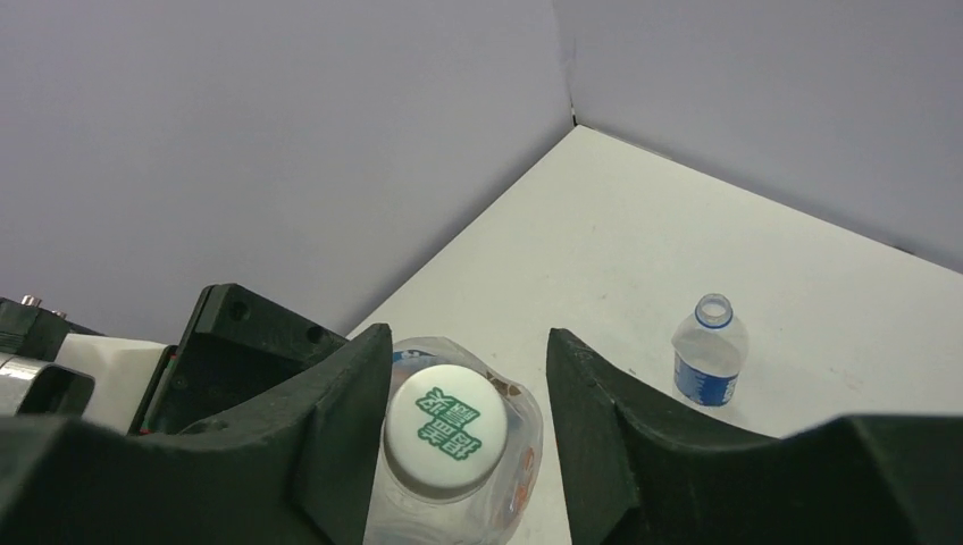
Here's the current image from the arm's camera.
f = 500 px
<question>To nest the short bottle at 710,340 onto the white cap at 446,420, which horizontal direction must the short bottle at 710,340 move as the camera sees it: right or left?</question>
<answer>Left</answer>
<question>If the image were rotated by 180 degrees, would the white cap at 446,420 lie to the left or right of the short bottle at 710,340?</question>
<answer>Right</answer>
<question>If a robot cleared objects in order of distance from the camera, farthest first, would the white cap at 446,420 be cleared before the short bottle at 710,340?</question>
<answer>No</answer>
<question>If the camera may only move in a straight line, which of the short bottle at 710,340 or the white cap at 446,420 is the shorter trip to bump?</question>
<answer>The white cap</answer>
